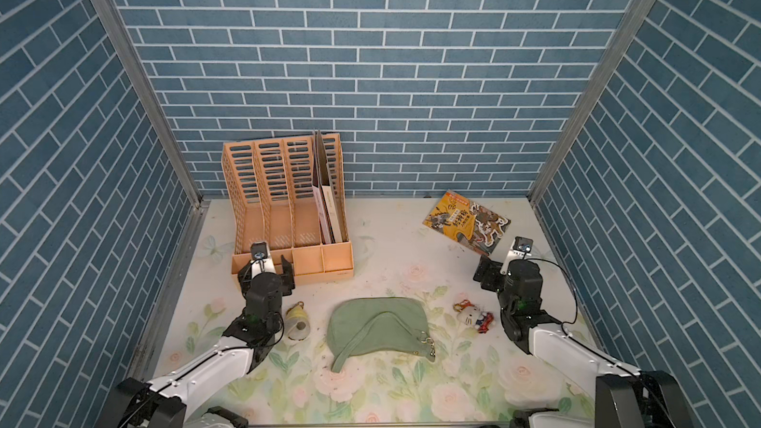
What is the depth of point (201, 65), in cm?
91.4
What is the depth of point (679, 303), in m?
0.718
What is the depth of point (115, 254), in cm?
84.5
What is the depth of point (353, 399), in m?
0.823
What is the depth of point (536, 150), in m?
1.129
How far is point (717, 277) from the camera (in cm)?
64.9
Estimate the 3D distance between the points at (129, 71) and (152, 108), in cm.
10.4
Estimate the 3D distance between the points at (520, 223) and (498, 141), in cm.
28.4
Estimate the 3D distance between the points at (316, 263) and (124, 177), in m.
0.530
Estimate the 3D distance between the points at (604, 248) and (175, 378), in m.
1.027
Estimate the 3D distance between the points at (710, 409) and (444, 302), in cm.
54.0
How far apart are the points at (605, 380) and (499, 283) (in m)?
0.340
